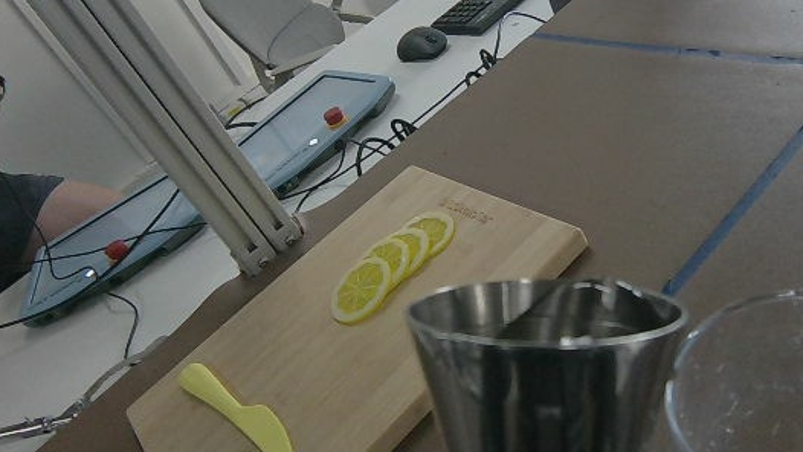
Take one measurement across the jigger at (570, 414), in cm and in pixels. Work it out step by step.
Physical size ≈ 5.5 cm
Edge pixels: (435, 414), (657, 414)
Size in the image = 657 - 435 = 222 px
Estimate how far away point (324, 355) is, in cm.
53.7
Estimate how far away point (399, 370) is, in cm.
49.3
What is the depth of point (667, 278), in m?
0.480
